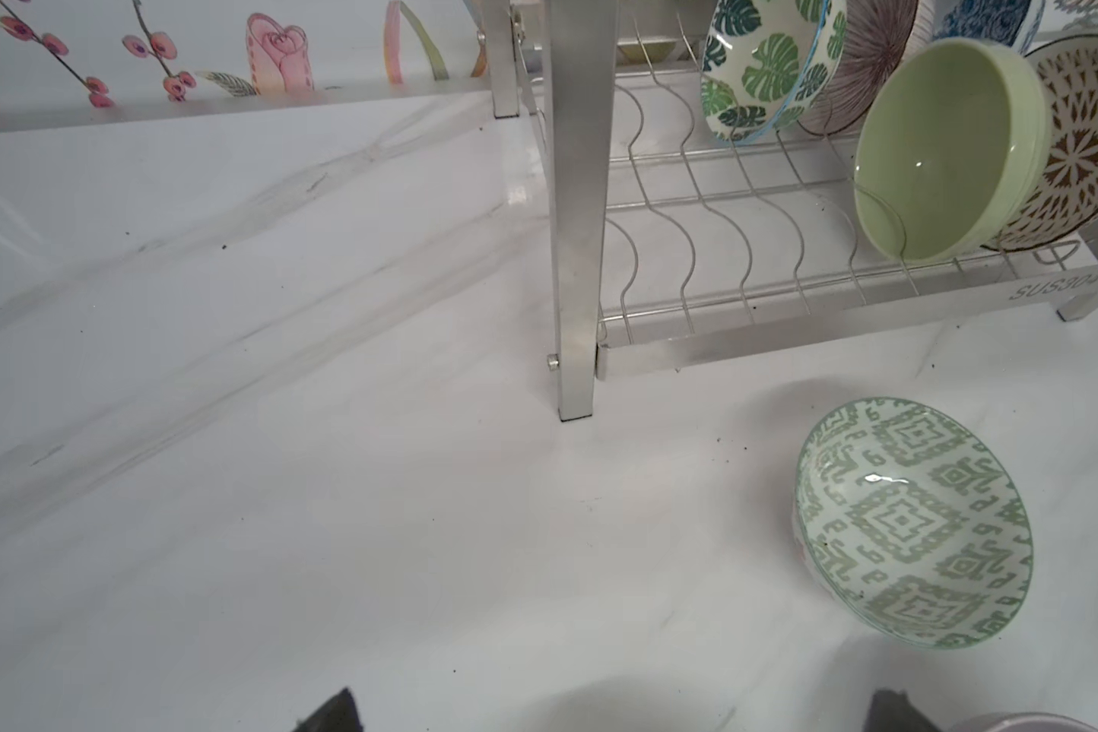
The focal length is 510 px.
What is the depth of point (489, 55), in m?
0.38
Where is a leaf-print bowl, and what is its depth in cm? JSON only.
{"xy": [777, 31], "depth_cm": 37.7}
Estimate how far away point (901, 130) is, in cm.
32.7
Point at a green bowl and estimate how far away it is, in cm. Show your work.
Location: (954, 132)
Endpoints: (872, 106), (1025, 198)
Apparent size = sqrt((1025 - 872)^2 + (198 - 106)^2) = 179 px
True size ≈ 11.2 cm
Distance from the camera = focal length * true size / apparent size = 510 * 11.2 / 179 = 31.9 cm
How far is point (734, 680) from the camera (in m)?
0.27
